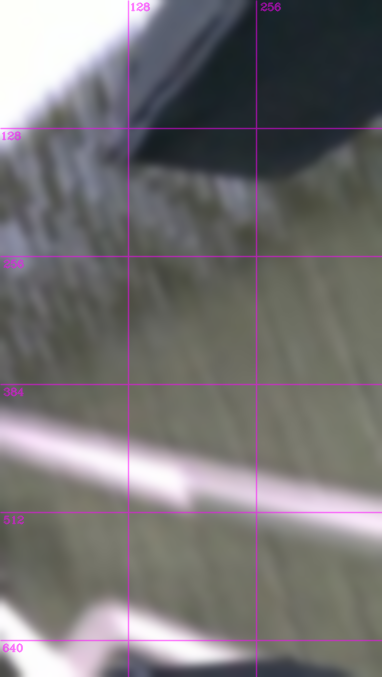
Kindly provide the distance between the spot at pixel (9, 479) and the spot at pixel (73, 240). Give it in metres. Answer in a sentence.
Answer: Measured point to point, the spot at pixel (9, 479) and the spot at pixel (73, 240) are 0.130 metres apart.
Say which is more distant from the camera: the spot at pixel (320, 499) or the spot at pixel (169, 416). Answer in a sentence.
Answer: Between the spot at pixel (169, 416) and the spot at pixel (320, 499), the one that lies farther from the camera is the spot at pixel (169, 416).
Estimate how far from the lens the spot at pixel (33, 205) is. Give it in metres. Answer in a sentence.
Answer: The depth of the spot at pixel (33, 205) is 0.247 metres.
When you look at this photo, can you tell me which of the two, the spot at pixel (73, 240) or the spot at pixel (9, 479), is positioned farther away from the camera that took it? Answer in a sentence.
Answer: Of the pair the spot at pixel (73, 240) and the spot at pixel (9, 479), the one farther out is the spot at pixel (9, 479).
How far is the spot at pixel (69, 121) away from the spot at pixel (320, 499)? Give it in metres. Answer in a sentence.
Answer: The straight-line distance between the spot at pixel (69, 121) and the spot at pixel (320, 499) is 0.138 metres.
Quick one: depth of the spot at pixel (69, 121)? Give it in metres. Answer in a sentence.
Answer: The distance from the camera to the spot at pixel (69, 121) is 0.222 metres.
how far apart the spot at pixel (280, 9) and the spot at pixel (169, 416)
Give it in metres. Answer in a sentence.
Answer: The direct distance between the spot at pixel (280, 9) and the spot at pixel (169, 416) works out to 0.247 metres.
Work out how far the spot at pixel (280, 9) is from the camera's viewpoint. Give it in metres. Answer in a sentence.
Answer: The z-distance from the camera to the spot at pixel (280, 9) is 0.081 metres.
